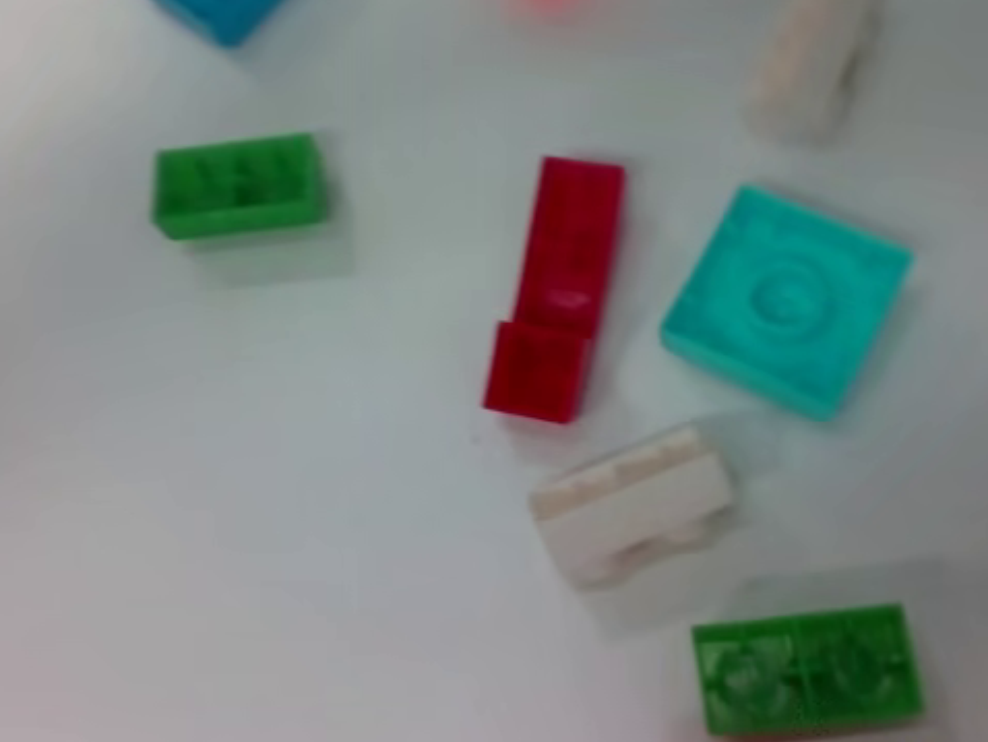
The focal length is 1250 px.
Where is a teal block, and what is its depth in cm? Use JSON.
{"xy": [788, 302], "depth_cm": 21.4}
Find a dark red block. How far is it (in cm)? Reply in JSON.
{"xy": [557, 288], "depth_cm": 22.4}
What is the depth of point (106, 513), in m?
0.232
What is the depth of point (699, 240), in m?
0.233
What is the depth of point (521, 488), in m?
0.219
